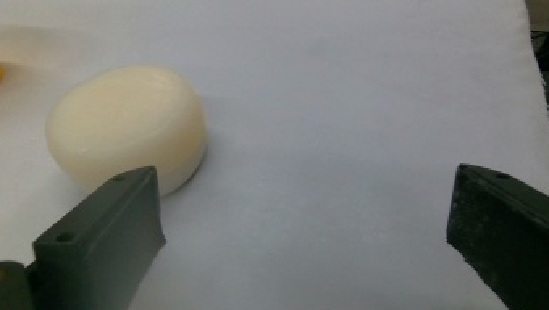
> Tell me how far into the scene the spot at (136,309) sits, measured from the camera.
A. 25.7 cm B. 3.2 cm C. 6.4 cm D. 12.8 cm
D
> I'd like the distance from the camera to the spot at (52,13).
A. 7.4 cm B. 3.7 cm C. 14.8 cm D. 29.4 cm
D
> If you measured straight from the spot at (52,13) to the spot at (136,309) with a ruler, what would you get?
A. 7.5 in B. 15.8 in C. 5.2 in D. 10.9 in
D
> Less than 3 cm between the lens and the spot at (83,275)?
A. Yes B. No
B
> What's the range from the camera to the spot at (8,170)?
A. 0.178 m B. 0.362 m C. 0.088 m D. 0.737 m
A
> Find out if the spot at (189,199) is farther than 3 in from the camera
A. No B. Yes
B
